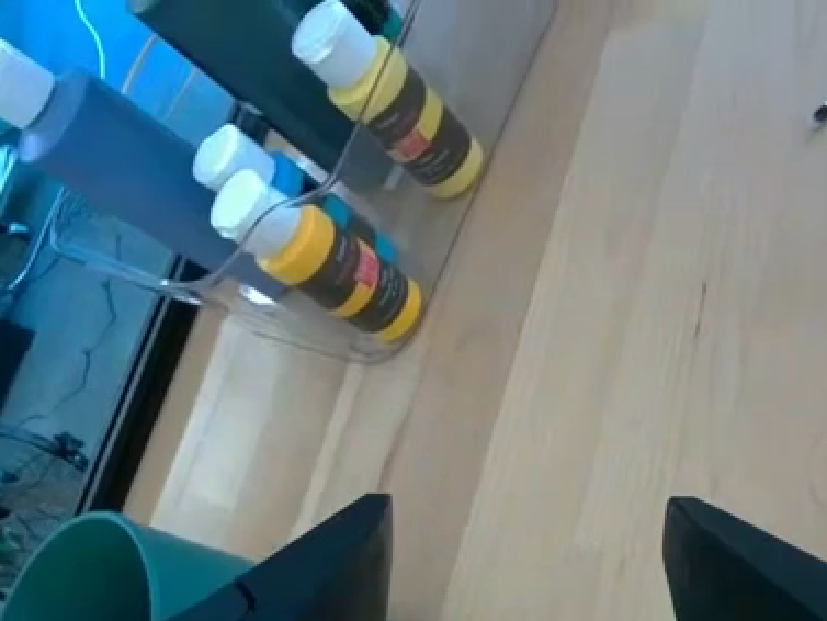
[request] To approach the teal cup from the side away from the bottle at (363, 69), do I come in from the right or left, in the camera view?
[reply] Left
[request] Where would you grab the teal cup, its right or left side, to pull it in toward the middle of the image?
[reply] Right
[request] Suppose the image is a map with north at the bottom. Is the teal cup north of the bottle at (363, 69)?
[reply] Yes
